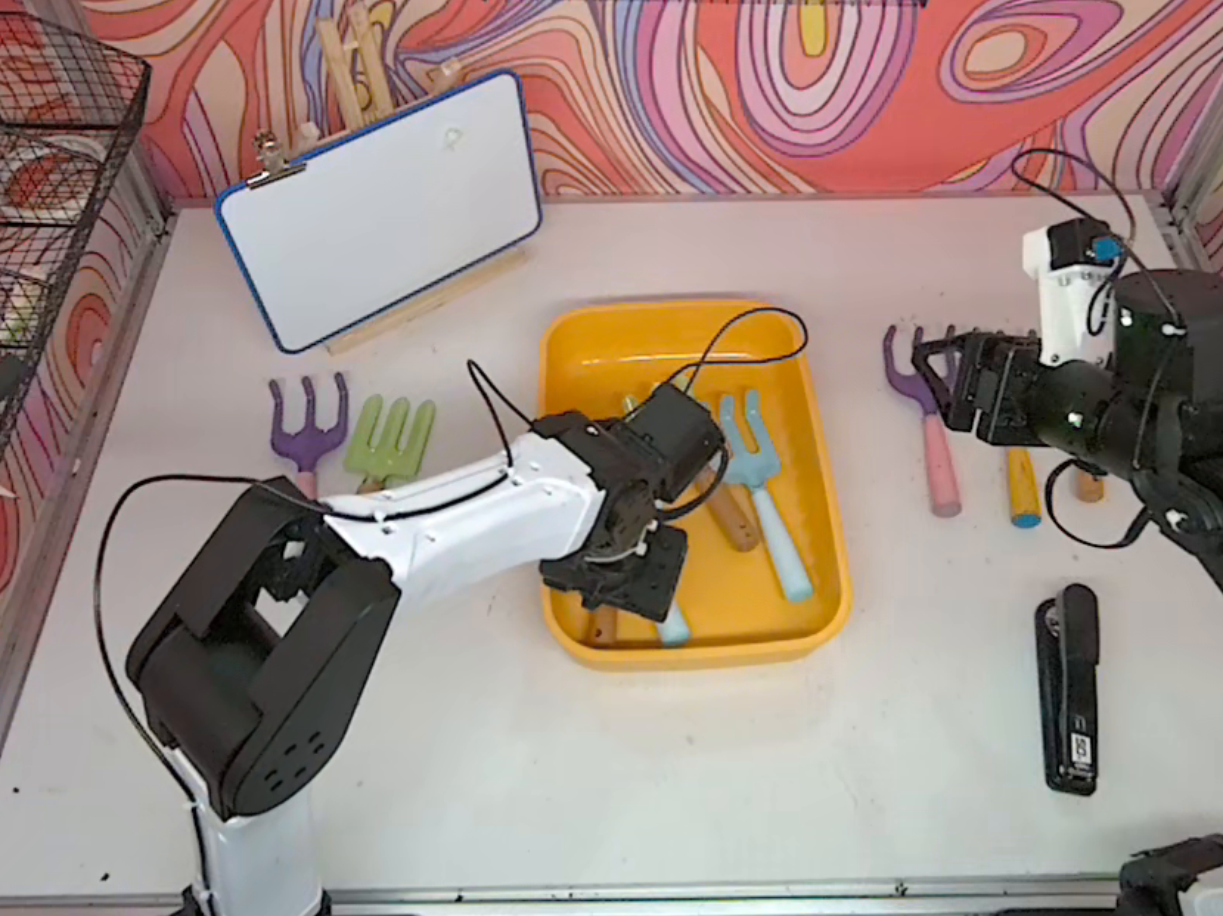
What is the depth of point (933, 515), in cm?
97.1
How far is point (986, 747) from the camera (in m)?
0.853
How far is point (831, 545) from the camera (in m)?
0.892
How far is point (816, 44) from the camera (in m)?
1.119
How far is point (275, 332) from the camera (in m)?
1.022
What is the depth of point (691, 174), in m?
1.250
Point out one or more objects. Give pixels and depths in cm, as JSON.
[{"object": "wooden easel stand", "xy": [356, 52], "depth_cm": 92.3}, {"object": "black stapler", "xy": [1068, 621], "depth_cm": 86.6}, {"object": "blue framed whiteboard", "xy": [310, 238], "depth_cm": 92.8}]
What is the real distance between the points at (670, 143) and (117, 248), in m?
0.630
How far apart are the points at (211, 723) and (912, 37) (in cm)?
92.4
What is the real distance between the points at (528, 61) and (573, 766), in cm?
68.2
